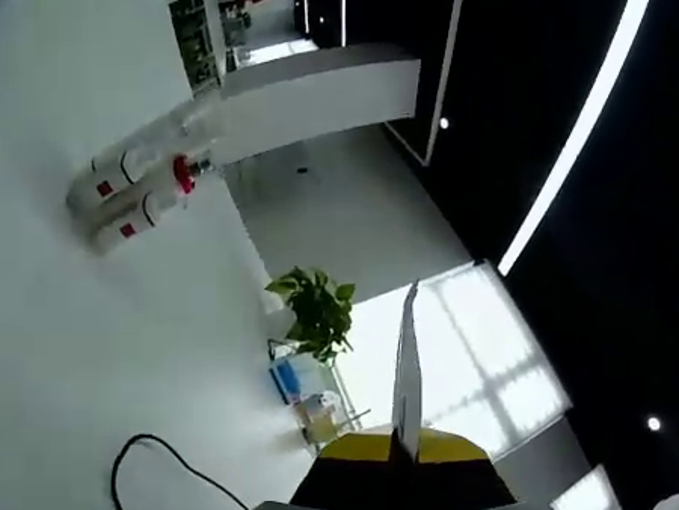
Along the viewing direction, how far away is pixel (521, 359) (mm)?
2373 millimeters
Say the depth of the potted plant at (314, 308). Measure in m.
1.198 meters
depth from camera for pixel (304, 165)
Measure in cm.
355.0 centimeters
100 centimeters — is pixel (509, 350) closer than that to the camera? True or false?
false
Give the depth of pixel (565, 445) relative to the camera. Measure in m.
1.872 meters
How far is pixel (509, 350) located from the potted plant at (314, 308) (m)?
2.098 meters
